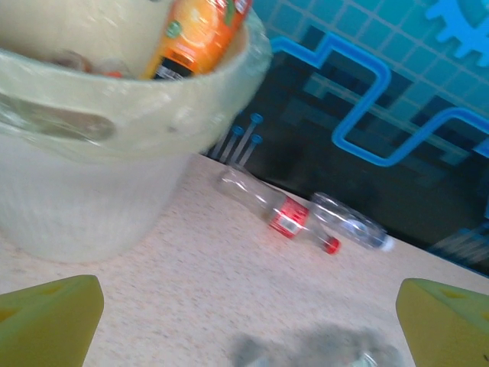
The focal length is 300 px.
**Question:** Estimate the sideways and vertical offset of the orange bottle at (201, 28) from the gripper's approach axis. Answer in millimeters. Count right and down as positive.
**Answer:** (-40, -75)

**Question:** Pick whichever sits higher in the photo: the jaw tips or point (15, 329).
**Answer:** The jaw tips

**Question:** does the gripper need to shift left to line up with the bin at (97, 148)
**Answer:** Yes

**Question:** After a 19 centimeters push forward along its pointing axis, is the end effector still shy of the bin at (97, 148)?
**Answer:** No

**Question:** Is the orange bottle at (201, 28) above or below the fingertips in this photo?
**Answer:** Above

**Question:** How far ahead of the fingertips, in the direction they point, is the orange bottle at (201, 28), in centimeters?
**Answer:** 20.4

